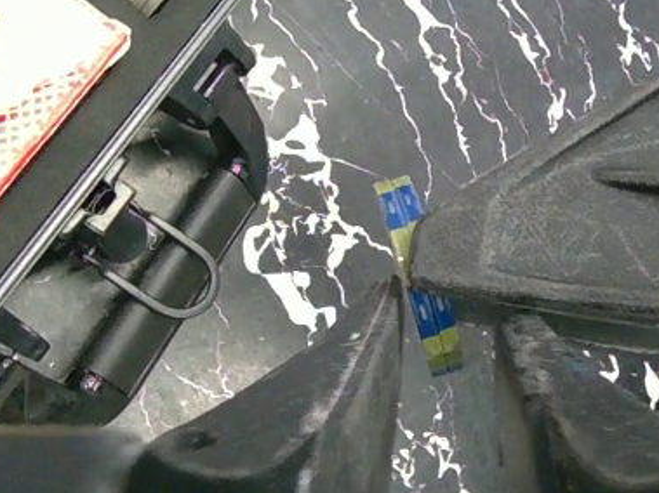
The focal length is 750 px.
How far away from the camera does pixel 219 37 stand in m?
0.273

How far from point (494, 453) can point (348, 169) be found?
15.8 centimetres

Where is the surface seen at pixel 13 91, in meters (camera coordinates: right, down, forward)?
(-0.084, -0.042, 0.217)

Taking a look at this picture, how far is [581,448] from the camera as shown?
0.066 m

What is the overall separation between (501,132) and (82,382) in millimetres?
240

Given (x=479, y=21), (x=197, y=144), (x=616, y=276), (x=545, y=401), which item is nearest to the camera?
(x=545, y=401)

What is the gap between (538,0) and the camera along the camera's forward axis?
417mm

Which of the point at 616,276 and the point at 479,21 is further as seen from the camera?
the point at 479,21

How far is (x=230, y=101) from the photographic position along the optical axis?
0.284 m

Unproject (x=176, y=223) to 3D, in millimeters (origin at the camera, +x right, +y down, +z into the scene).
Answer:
(-55, -9, 293)

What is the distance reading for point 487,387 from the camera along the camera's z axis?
37.2cm

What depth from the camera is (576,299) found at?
11.9cm

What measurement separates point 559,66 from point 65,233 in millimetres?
293

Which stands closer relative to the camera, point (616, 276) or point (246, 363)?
point (616, 276)

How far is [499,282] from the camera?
122 millimetres

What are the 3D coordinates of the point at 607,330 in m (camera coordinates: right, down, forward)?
(0.060, 0.018, 0.155)

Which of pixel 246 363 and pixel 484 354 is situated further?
pixel 484 354

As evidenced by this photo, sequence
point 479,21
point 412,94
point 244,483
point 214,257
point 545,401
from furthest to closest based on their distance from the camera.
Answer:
point 479,21
point 412,94
point 214,257
point 545,401
point 244,483

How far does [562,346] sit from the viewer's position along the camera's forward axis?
0.105m

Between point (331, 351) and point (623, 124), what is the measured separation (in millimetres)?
65

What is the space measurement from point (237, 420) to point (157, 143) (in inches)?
9.55

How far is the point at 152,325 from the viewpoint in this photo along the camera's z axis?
281 millimetres

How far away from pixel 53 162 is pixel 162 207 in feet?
0.227
